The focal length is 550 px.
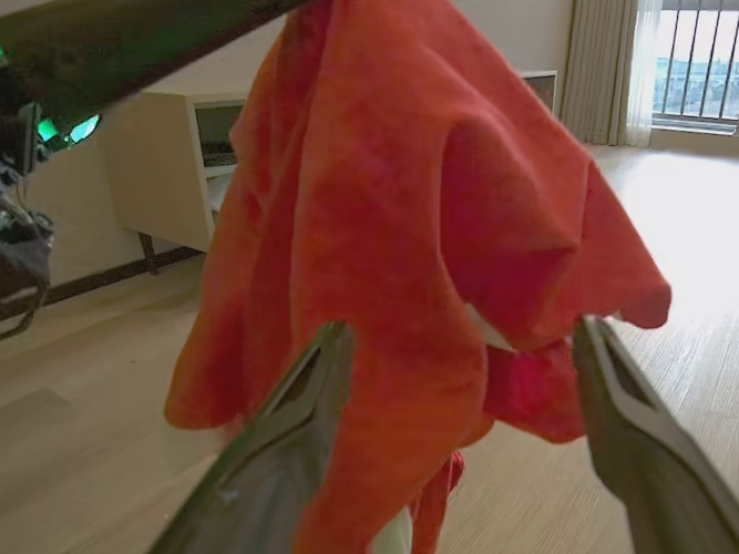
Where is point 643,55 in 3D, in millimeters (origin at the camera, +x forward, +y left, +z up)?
(3023, -1630, 1323)

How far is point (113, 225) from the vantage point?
1589 mm

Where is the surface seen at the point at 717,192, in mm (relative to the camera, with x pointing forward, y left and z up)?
(2185, -1513, 364)

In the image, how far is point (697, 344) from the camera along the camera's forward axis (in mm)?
1113

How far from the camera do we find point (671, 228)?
177.2 cm

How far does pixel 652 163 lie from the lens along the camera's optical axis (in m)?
2.689

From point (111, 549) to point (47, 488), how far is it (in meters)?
0.184

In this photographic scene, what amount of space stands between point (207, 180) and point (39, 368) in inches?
19.90

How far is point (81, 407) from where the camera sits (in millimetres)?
1078

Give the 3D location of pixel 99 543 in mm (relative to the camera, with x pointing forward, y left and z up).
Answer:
(789, 347, -346)

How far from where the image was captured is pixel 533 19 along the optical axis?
112.66 inches

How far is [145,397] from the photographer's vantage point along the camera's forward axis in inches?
42.75

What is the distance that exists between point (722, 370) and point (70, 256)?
5.117ft

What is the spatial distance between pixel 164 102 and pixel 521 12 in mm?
2177

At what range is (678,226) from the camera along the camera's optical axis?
5.879 feet

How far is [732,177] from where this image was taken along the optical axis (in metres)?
2.395

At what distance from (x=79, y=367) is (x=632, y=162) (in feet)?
8.591

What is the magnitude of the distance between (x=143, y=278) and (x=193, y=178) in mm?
416
